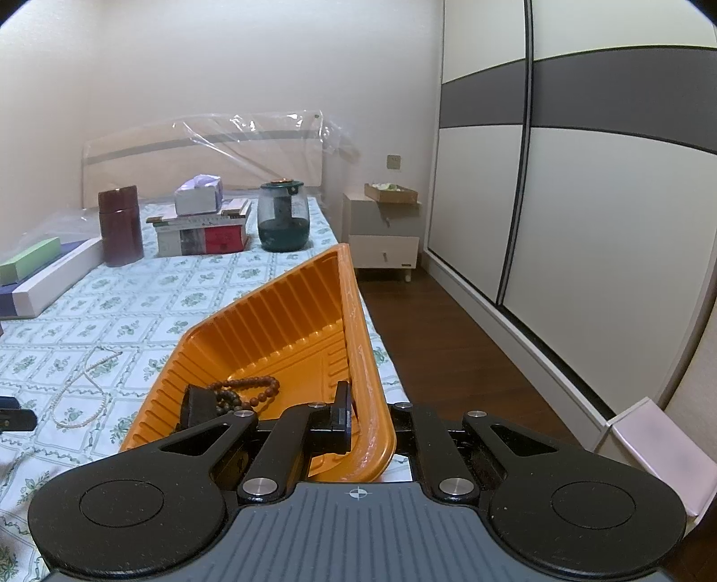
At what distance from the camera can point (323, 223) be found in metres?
1.017

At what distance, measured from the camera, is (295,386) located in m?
0.259

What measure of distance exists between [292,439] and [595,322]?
114.6 centimetres

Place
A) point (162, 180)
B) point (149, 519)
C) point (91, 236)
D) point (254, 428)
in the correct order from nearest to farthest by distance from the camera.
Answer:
point (149, 519), point (254, 428), point (91, 236), point (162, 180)

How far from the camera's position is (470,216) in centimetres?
164.6

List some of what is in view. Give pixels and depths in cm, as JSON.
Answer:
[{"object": "nightstand", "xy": [385, 233], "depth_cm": 184.0}, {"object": "wardrobe", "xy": [582, 187], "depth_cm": 89.0}]

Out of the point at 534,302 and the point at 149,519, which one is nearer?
the point at 149,519

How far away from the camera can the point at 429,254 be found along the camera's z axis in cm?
210.9

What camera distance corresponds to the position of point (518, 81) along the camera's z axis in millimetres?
1065

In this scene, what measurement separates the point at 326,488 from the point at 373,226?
5.996 ft

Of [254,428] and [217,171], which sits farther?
[217,171]

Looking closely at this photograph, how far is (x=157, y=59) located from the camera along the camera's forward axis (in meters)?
1.369

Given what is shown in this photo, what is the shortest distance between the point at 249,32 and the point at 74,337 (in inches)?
80.32

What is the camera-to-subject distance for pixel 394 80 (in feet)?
5.701

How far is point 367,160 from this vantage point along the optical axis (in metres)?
1.954

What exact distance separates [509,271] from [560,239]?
347 mm

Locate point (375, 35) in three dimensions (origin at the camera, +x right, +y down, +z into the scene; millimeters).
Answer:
(111, -1719, 1584)

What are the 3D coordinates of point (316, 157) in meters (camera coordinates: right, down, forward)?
(-0.240, -0.888, 1.812)
